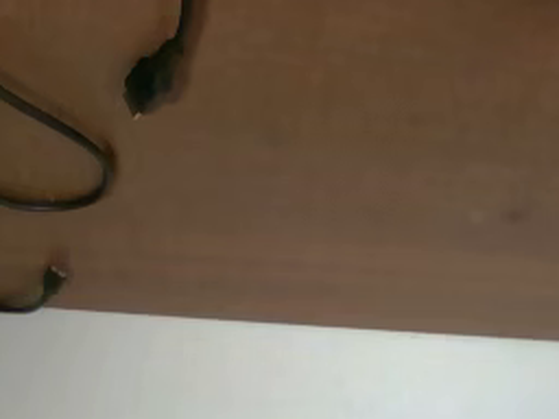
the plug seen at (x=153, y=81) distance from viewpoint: 36 cm
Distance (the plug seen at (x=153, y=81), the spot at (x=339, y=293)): 27 cm
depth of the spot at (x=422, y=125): 39 cm
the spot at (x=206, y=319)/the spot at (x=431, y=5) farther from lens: the spot at (x=206, y=319)
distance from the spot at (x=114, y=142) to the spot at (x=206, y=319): 25 cm
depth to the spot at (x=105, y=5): 33 cm
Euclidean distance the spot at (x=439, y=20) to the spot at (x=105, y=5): 15 cm
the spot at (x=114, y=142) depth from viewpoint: 42 cm
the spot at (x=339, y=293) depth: 57 cm
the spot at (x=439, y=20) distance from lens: 33 cm
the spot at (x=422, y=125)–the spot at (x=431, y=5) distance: 8 cm
